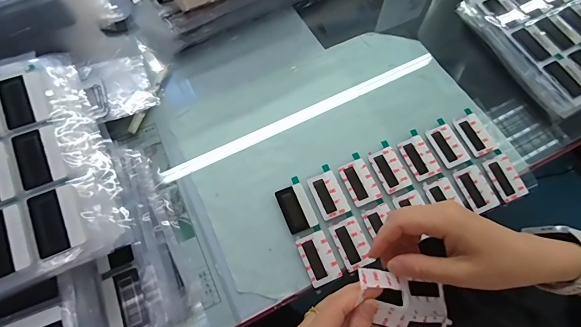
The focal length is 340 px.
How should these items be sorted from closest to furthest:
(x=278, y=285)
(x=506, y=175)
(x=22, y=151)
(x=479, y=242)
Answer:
(x=479, y=242) < (x=22, y=151) < (x=278, y=285) < (x=506, y=175)

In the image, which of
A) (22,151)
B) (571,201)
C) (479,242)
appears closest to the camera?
(479,242)

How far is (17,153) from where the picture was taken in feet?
0.97

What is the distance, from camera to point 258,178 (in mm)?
414

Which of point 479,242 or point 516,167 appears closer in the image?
point 479,242

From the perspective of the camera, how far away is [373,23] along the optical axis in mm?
1550

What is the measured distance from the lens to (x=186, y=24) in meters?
0.46

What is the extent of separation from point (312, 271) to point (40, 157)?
0.28 m

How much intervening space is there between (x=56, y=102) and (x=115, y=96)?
0.08 m

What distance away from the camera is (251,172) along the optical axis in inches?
16.40

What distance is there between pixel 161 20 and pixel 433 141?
388 millimetres

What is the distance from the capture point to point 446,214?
27.9 cm

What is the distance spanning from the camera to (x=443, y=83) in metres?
0.47

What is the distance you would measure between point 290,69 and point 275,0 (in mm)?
105

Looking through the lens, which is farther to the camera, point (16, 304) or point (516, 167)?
point (516, 167)

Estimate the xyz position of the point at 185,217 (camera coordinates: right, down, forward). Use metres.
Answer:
(-0.123, 0.063, 0.400)

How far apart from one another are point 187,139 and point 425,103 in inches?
12.42

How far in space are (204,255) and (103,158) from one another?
0.482 feet

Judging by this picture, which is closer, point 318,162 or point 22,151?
point 22,151

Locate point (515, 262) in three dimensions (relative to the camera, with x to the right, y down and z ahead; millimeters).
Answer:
(173, 77, 265)

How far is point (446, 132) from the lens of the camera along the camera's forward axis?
437mm

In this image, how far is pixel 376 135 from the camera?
439mm

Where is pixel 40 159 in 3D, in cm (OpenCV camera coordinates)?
(-21.6, -0.3, 29.6)
